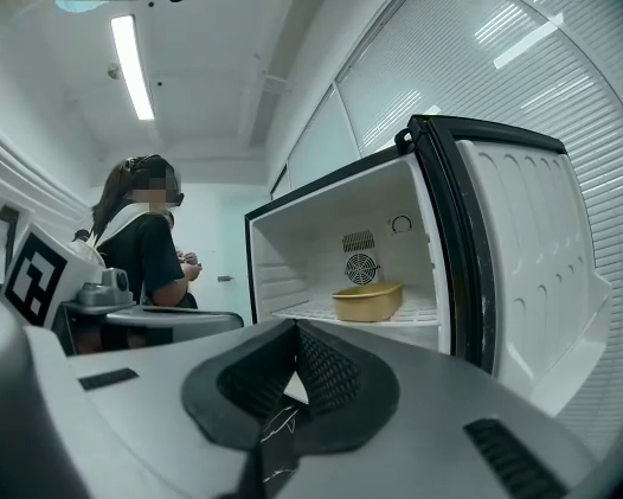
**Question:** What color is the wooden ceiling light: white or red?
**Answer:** White, though it isn't wooden.

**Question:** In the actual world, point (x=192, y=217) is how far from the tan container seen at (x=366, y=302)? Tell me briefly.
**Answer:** ~2.77 m

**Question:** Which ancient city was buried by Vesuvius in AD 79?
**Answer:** Pompeii

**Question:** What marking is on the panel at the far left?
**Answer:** It has a black and white square marker pattern.

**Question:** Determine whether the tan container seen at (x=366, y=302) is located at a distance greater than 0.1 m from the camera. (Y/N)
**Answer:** Y

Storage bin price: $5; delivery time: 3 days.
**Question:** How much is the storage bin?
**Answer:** The storage bin costs $5.

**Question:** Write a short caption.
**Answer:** A gripper faces an open mini fridge while a person stands off to the left.

